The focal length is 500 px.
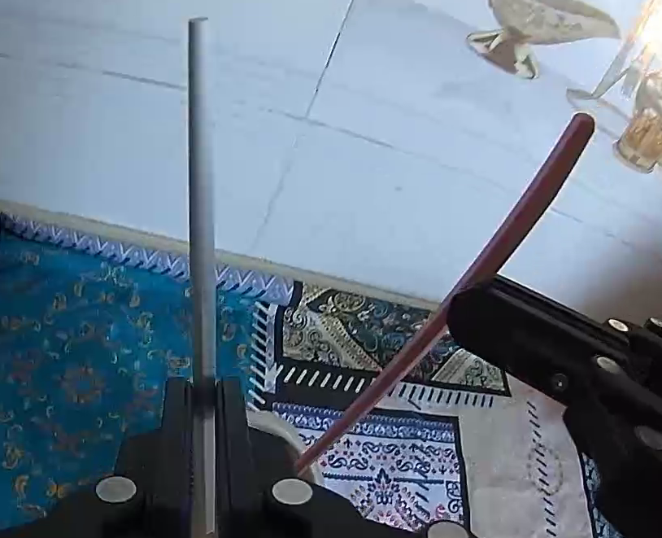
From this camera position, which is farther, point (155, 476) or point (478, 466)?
point (478, 466)

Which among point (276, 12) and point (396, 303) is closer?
point (276, 12)

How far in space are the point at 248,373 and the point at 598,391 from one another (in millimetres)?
296

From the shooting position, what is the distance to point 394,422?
0.392 metres

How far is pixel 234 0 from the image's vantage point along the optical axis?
0.238 metres

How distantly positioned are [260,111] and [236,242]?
11.4 centimetres

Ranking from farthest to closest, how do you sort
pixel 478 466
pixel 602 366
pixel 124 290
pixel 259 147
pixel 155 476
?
pixel 478 466 → pixel 124 290 → pixel 259 147 → pixel 602 366 → pixel 155 476

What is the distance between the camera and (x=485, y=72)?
280 millimetres

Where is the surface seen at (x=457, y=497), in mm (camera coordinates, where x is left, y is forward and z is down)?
(-112, 370, 181)

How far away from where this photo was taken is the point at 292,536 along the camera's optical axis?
72 millimetres

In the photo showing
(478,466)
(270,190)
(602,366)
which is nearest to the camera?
(602,366)

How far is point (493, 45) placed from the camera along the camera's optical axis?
0.871 ft

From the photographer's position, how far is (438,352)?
0.462 m

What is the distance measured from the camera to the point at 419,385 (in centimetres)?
42.6

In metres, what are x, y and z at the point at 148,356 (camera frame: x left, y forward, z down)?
(0.130, 0.341, 0.065)

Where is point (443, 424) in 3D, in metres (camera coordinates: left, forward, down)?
(-0.102, 0.411, 0.131)

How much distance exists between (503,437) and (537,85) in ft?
0.989

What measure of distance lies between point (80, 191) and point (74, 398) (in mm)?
148

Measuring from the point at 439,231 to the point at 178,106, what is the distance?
0.209 meters

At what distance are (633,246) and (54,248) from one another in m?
0.493

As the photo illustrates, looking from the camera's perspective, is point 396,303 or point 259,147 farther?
point 396,303

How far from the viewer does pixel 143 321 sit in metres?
0.356

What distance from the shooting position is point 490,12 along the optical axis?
25.0 centimetres
